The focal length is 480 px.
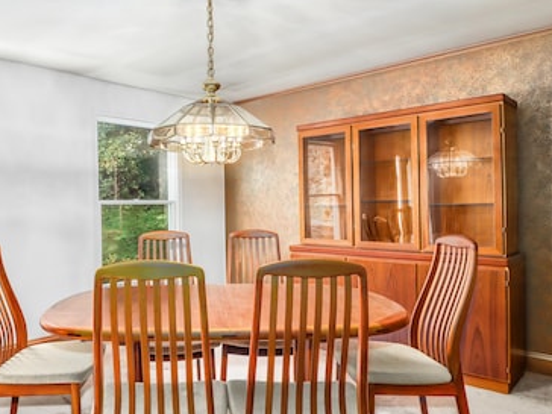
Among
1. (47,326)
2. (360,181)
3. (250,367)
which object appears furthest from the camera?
(360,181)

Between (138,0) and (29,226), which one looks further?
(29,226)

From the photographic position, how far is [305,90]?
4.81 m

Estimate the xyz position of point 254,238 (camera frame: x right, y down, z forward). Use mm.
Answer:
(-178, 237, 3603)

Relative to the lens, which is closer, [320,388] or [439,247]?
[320,388]

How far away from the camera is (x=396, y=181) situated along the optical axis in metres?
3.93

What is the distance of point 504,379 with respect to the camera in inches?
132

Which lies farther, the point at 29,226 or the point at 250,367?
the point at 29,226

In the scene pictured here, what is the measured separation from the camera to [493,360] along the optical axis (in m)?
3.38

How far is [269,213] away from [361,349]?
3.41 meters

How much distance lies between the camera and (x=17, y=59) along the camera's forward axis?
3524mm

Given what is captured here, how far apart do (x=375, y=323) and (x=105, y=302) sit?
1.36m

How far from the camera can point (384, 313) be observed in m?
2.31

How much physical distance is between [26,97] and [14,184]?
2.35 ft

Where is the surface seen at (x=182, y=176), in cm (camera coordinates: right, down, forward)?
(-98, -32, 493)

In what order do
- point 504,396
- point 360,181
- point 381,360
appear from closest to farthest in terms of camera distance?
1. point 381,360
2. point 504,396
3. point 360,181

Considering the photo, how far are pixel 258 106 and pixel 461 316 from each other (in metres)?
3.40

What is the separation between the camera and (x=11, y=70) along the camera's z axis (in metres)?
3.55

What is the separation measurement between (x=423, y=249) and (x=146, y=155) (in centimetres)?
267

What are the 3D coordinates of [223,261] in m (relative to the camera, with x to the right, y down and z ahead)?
(-0.61, 0.62, 5.41)

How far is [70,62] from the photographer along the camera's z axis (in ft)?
12.1

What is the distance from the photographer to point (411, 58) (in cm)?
411

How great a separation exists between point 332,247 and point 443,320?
157 centimetres
